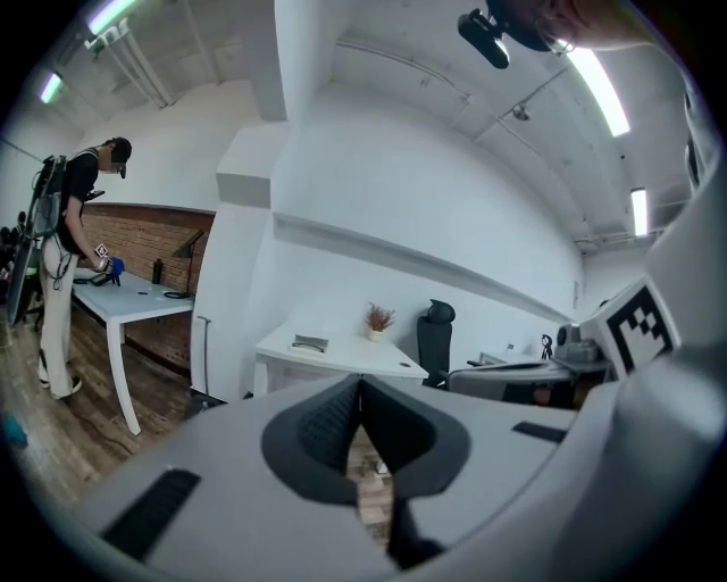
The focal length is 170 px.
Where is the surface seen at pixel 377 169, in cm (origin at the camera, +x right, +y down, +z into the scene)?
(11.3, -92.8, 115.1)

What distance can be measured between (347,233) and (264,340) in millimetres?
882

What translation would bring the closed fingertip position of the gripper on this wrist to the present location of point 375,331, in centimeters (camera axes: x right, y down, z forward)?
(8.0, 23.1, 107.6)

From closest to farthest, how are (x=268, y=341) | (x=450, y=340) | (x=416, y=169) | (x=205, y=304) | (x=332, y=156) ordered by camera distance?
(x=268, y=341) < (x=205, y=304) < (x=332, y=156) < (x=416, y=169) < (x=450, y=340)

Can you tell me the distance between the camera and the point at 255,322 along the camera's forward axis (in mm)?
1109

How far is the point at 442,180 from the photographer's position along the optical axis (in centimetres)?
127.7

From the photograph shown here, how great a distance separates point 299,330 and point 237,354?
0.459 meters

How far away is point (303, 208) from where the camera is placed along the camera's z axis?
1.045 meters

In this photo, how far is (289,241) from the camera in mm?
1175

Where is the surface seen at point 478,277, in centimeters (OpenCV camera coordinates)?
(111.8, -12.7, 147.0)

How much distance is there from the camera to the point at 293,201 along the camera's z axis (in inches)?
40.52

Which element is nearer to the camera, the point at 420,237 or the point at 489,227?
the point at 420,237

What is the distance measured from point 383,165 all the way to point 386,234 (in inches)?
23.06

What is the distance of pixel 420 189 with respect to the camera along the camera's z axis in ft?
4.031

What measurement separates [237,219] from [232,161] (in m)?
0.383

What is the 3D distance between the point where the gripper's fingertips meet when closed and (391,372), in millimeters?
705

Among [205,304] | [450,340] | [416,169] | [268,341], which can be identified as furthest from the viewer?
[450,340]

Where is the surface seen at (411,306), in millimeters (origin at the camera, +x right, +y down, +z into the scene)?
(405, 127, 1387)

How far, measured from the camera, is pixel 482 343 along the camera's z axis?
157.9 centimetres

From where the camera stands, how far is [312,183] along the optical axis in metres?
1.052

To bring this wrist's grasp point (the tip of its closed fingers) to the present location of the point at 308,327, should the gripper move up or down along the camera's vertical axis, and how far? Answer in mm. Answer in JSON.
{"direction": "down", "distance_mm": 204}

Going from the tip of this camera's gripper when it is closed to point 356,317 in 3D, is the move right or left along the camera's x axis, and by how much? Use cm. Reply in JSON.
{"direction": "left", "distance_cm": 6.0}

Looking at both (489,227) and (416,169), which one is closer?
(416,169)

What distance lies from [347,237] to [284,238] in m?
0.466

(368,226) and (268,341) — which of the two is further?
(368,226)

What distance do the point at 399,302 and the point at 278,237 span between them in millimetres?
1057

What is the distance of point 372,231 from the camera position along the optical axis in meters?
1.145
